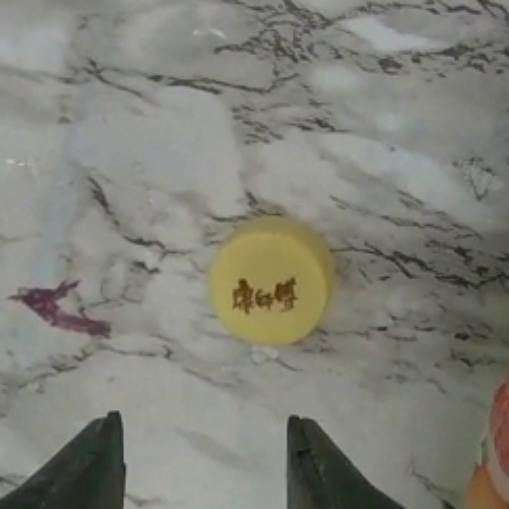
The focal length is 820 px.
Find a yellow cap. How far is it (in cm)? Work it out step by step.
Location: (273, 273)
Edges: (243, 339), (300, 224)
Apparent span = sqrt((300 - 243)^2 + (339 - 224)^2) = 128 px
Real span ≈ 3.1 cm
Depth = focal length * real span / apparent span = 820 * 3.1 / 128 = 19.9 cm
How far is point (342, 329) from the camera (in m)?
0.207
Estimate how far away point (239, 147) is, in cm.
19.5
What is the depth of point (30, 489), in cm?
10.9
